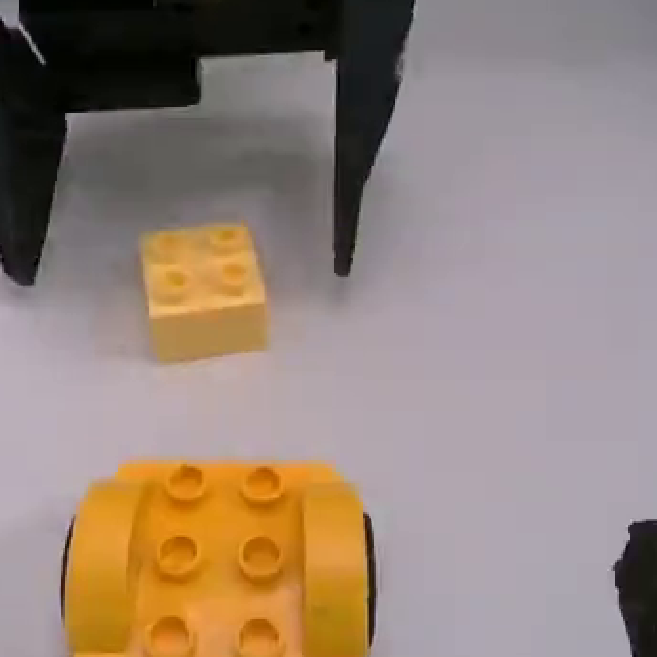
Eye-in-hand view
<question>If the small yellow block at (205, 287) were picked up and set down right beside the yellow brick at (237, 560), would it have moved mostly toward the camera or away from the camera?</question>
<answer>Toward the camera.</answer>
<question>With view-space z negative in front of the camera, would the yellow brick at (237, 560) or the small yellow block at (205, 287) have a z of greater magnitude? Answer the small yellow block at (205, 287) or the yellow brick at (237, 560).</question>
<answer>The small yellow block.</answer>
